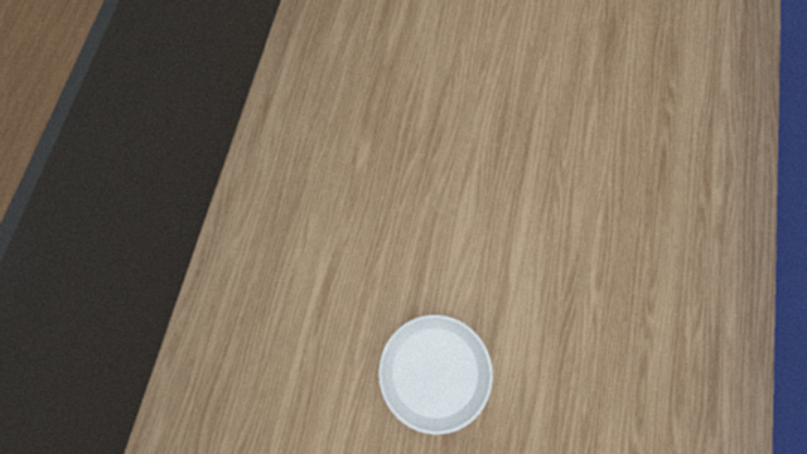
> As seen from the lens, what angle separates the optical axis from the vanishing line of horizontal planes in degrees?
75 deg.
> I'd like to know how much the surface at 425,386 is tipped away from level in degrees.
0 deg.
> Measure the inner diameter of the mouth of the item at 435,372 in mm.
190 mm.
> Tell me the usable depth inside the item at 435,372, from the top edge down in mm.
19 mm.
